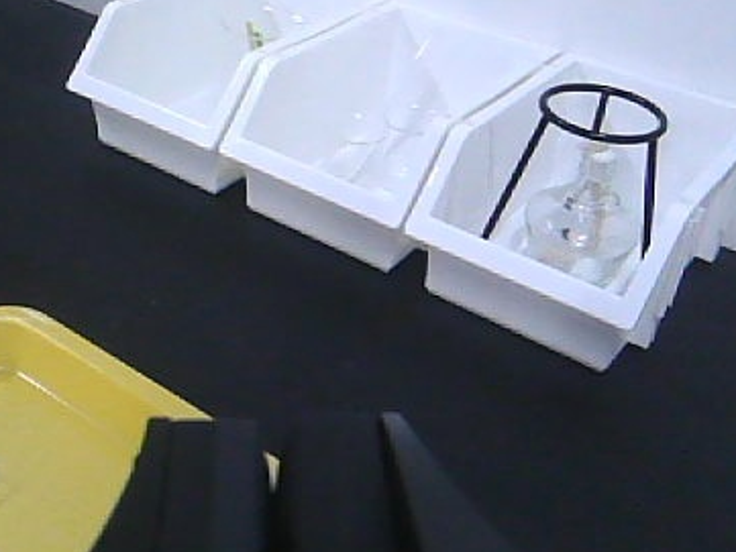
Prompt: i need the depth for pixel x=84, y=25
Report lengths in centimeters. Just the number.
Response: 105.5

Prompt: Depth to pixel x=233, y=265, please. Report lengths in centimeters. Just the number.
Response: 71.4

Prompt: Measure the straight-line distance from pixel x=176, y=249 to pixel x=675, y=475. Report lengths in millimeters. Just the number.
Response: 359

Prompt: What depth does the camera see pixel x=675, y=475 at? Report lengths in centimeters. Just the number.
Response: 59.9

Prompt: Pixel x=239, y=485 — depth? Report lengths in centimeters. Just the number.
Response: 10.4

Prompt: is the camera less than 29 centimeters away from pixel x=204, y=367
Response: No.

